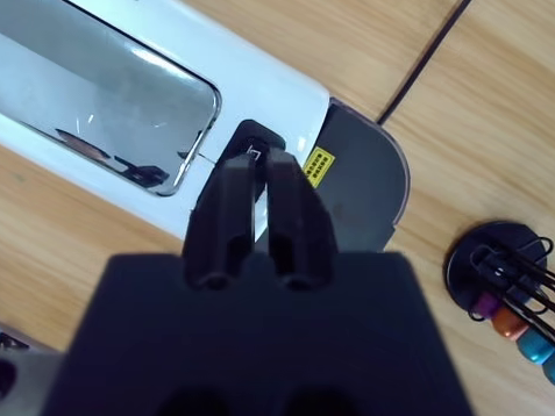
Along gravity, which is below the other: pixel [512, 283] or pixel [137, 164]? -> pixel [512, 283]
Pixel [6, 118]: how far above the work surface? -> 22 centimeters
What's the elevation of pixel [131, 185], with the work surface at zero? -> 22 centimeters
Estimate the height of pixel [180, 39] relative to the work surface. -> 21 centimeters
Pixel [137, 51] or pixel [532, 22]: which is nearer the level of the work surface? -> pixel [532, 22]
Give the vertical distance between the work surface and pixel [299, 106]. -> 21 centimeters
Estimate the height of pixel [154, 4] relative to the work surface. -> 20 centimeters
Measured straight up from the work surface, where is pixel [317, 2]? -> 0 centimeters
